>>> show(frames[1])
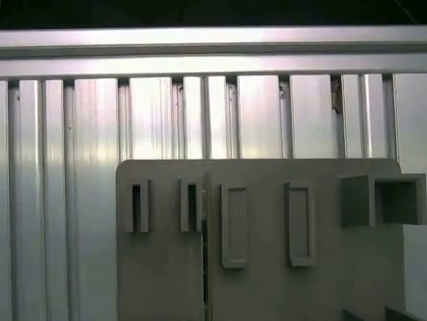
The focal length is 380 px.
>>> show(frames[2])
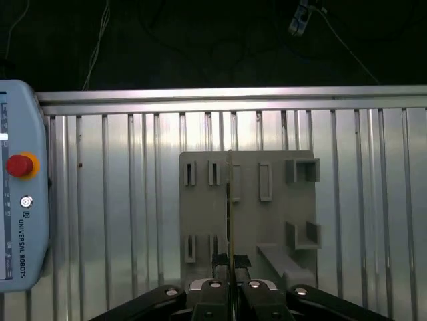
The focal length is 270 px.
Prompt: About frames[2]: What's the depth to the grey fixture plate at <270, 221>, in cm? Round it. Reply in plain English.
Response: Depth: 40cm.

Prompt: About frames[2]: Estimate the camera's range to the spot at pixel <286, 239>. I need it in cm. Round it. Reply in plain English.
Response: It's roughly 40cm from the lens.

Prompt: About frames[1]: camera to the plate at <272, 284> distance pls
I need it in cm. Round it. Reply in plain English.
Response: It's roughly 27cm from the lens.

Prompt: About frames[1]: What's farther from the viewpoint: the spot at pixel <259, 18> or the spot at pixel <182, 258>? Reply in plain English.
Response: The spot at pixel <259, 18> is further away.

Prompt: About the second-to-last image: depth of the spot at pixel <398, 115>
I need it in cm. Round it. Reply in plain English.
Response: It's roughly 30cm from the lens.

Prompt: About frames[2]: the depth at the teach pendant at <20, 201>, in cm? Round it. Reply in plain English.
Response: 36cm or so.

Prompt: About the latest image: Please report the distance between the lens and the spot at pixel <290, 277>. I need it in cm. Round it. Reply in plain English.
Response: Roughly 26cm from the viewpoint.

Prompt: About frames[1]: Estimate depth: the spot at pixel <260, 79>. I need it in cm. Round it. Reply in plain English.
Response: Estimated at 29cm.

